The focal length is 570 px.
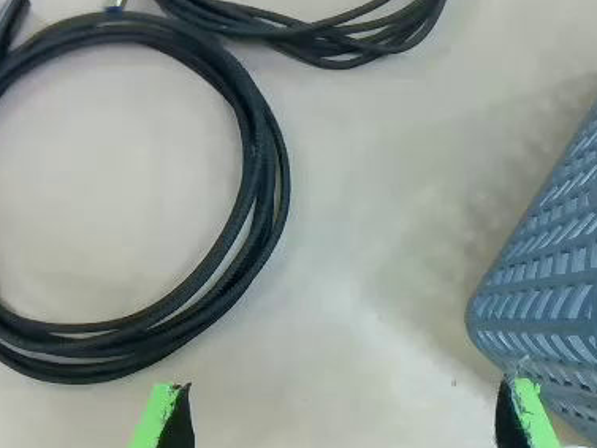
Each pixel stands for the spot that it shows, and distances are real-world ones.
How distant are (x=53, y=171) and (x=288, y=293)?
0.123 m

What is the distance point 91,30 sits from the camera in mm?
249

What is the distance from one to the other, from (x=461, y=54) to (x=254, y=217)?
13.7cm

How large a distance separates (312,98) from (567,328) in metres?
0.163

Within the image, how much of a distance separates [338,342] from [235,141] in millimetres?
102

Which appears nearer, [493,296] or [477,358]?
[493,296]

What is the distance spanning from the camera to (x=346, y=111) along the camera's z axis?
0.878 ft

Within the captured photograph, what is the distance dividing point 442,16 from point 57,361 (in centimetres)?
25.4

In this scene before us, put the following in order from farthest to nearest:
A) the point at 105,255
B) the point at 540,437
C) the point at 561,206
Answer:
the point at 105,255 → the point at 561,206 → the point at 540,437

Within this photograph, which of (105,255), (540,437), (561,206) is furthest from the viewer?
(105,255)

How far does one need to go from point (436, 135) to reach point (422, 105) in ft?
0.055

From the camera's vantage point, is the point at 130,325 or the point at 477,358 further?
the point at 477,358

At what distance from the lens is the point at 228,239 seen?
9.48 inches

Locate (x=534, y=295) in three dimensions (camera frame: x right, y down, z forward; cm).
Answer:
(8.2, 2.5, 18.8)

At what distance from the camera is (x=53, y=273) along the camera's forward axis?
24.3 cm

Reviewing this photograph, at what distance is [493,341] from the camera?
228mm

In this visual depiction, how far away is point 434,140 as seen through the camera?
270 mm

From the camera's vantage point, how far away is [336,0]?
0.905 ft

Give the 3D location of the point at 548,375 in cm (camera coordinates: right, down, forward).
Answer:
(9.3, 5.7, 19.4)

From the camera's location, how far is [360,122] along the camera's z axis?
0.877 ft

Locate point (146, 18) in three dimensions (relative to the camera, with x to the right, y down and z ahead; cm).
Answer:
(-7.3, -9.6, 25.2)

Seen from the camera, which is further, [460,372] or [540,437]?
[460,372]

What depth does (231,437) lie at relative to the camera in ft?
0.786
